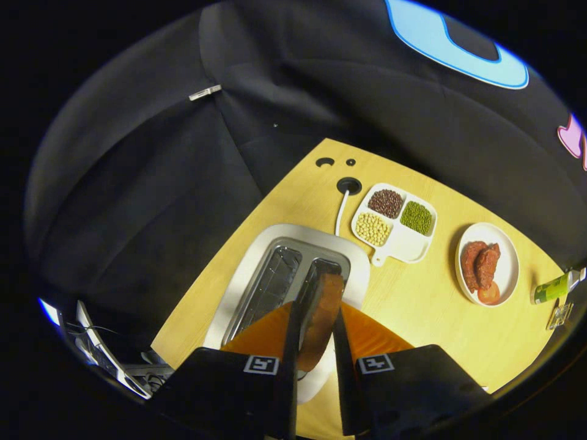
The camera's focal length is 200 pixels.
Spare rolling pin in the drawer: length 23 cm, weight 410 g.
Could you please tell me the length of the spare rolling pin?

The spare rolling pin is 23 cm long.

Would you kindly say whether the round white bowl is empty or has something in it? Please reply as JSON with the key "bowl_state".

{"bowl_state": "has something in it"}

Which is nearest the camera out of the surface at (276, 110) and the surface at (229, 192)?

surface at (276, 110)

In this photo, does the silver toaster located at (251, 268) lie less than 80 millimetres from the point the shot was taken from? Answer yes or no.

no

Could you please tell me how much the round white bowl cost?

I'm sorry, but the photo can't show how much the bowl cost.

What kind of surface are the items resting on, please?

A light wood-toned tabletop

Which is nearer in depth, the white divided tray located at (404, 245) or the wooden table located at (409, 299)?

wooden table

